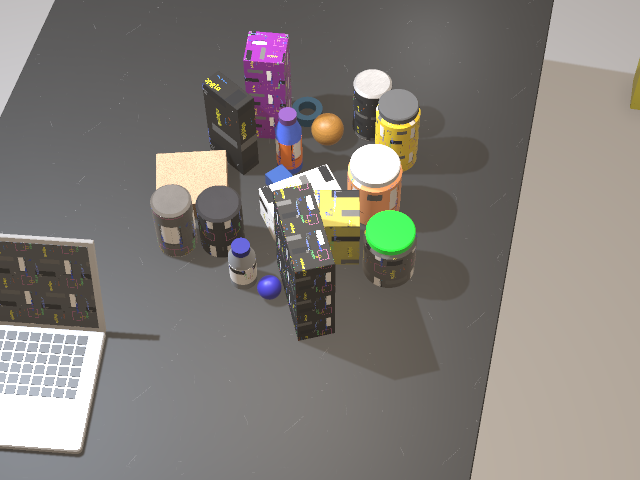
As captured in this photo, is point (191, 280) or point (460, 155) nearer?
point (191, 280)

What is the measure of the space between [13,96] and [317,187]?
61.6 cm

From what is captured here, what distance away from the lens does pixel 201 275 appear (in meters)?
2.13

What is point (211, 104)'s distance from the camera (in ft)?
7.09

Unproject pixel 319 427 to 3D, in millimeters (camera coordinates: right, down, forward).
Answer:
(-1, 286, 1978)

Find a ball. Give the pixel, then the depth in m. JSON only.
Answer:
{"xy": [269, 287], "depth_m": 2.076}

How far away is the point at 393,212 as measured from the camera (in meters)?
2.07

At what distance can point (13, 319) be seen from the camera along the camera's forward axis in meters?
2.06

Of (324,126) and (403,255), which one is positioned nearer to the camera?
(403,255)

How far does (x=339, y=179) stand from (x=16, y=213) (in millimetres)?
555

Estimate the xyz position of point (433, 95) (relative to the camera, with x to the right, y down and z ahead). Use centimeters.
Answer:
(20.5, -26.1, 234.4)

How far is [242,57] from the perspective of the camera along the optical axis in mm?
2399

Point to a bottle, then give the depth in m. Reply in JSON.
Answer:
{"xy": [242, 264], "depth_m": 2.059}

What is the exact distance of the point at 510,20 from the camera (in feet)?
8.02

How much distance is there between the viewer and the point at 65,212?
7.240ft

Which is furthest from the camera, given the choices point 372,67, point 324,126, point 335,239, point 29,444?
point 372,67

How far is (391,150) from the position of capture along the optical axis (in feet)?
6.96

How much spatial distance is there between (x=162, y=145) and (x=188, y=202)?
0.25 m

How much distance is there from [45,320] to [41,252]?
14.8 cm
